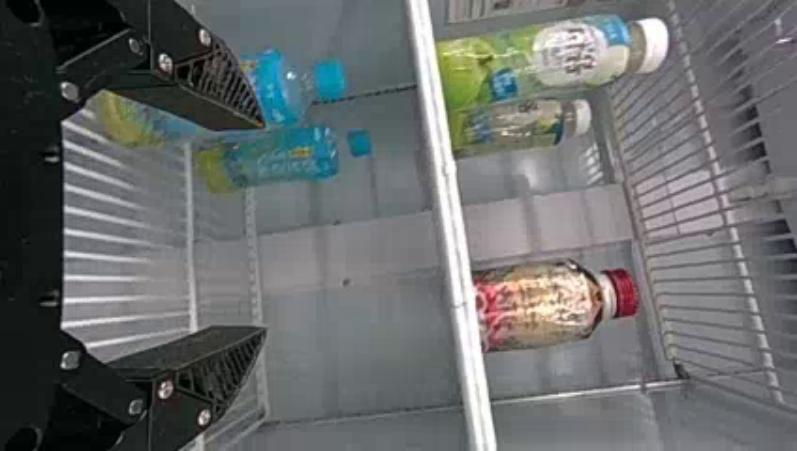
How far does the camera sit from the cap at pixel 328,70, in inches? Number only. 13.7
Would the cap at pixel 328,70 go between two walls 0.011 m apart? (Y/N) N.
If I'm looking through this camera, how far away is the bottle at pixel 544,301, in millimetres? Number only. 302
